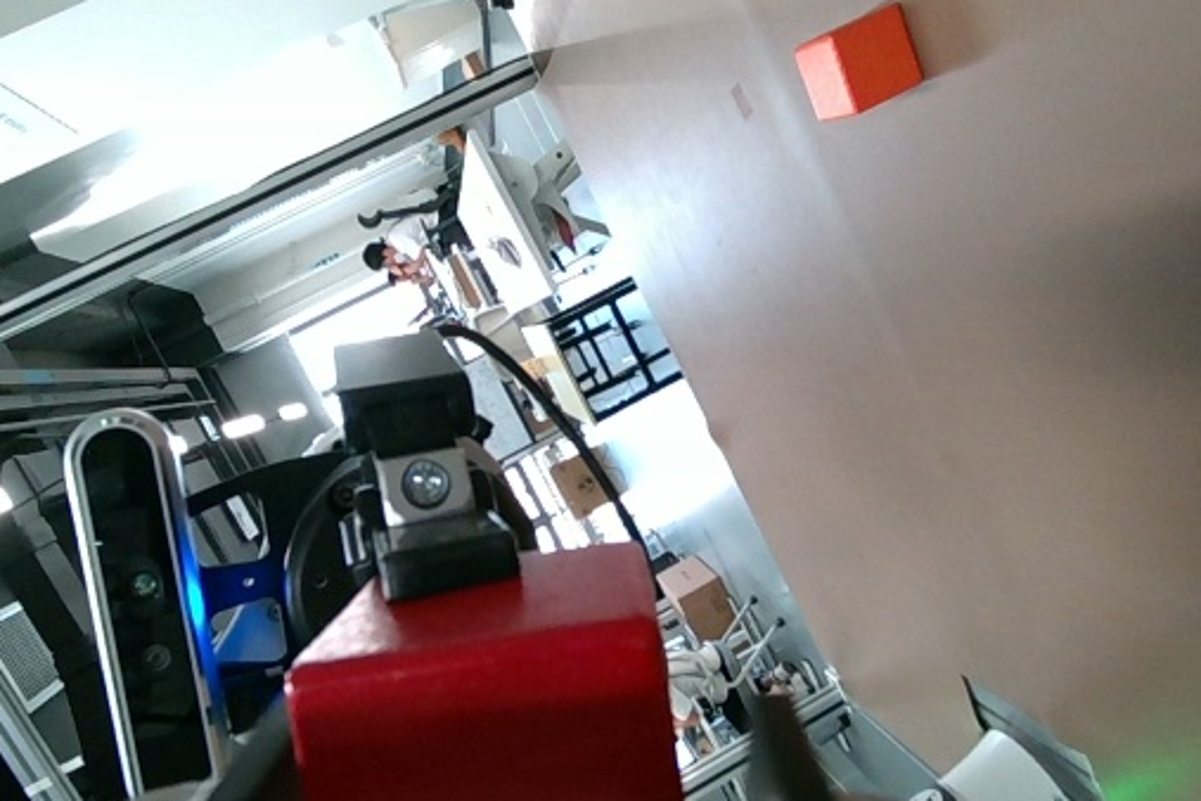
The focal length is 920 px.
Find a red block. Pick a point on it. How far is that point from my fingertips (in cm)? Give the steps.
Where the fingertips would meet: at (545, 731), depth ≈ 16.4 cm
Red block: at (486, 726), depth ≈ 12.8 cm
Forward = object depth − fingertip depth = 12.8 − 16.4 = -3.6 cm
Right of the fingertips ≈ -0.6 cm
Down from the fingertips ≈ -1.4 cm
Distance = √(forward² + right² + down²) = √((-3.6)² + (-0.6)² + (-1.4)²) = 3.9 cm
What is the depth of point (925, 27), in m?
0.529
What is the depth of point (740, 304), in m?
1.090
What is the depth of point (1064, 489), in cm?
62.9
